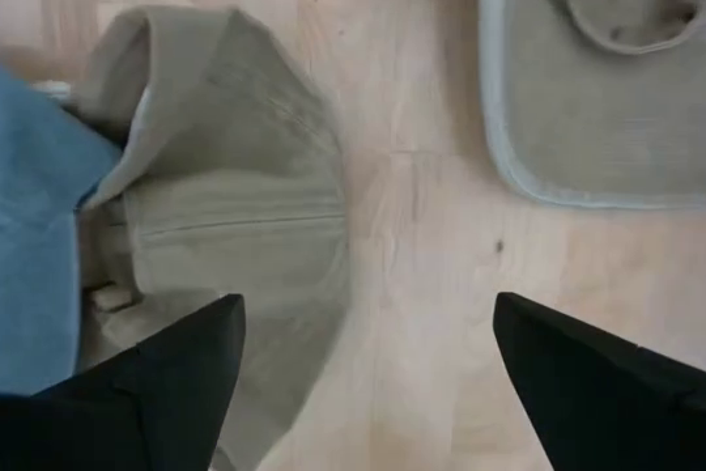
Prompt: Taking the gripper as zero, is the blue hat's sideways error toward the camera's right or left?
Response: Left

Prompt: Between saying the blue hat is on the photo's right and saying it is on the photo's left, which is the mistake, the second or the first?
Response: The first

